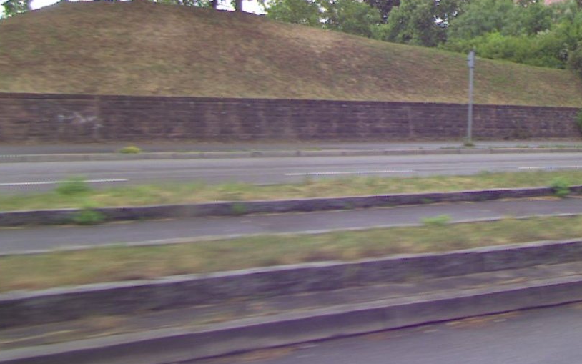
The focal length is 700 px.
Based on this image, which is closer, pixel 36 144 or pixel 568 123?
pixel 36 144

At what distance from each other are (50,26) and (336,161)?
39.5 ft

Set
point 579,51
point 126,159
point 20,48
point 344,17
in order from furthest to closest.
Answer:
1. point 344,17
2. point 579,51
3. point 20,48
4. point 126,159

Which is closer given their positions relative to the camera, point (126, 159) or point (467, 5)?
point (126, 159)

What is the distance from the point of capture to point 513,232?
6.49 meters

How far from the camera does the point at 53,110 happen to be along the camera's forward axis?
18846 millimetres

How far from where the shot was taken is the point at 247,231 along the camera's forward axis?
7.47 metres

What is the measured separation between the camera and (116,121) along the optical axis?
19417 mm

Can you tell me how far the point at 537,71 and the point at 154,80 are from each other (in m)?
16.6

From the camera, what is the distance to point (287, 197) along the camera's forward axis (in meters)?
8.77

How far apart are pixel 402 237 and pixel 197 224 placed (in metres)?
2.61

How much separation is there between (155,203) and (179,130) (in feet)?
40.0

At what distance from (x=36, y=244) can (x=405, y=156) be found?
1230cm

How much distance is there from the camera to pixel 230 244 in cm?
606

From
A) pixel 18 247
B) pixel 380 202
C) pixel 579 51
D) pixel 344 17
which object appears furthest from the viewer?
pixel 344 17

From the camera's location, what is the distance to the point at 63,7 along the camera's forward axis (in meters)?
25.9

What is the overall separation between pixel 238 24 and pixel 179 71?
222 inches

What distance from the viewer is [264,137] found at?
21.1 metres

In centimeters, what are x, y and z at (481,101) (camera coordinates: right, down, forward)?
(681, -274, 2445)

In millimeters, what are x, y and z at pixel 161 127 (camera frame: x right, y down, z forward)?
(-3494, -1452, 19885)

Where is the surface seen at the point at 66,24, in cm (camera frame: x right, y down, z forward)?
(-723, -495, 2372)

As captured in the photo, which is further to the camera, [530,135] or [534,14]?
[534,14]

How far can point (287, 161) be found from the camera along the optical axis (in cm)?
1626
